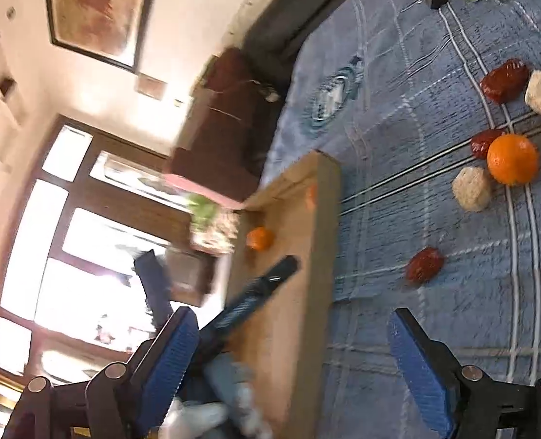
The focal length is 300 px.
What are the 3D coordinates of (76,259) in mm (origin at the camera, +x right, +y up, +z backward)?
(-2179, -423, -2820)

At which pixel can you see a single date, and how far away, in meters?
(424,265), 0.179 meters

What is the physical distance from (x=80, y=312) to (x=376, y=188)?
11.244ft

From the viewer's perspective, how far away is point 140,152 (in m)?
3.410

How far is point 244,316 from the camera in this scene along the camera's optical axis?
213 mm

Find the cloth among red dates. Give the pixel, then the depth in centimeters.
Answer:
(448, 101), 20.8 centimeters

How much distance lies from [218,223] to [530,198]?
2.182 m

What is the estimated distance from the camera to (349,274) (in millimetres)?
262

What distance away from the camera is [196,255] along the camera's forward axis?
135.28 inches

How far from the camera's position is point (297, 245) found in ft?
1.165

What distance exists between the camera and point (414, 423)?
14.3 cm

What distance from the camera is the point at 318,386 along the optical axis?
0.762 feet

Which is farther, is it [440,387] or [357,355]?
[357,355]

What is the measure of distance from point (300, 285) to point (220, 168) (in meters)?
1.415

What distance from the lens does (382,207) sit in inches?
10.02

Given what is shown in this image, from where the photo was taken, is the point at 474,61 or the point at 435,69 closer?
the point at 474,61

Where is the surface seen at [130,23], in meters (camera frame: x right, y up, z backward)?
(-1.049, 1.440, -1.680)

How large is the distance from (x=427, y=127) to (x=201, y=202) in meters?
2.473

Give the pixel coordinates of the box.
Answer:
[296,333]

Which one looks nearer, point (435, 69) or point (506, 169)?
point (506, 169)
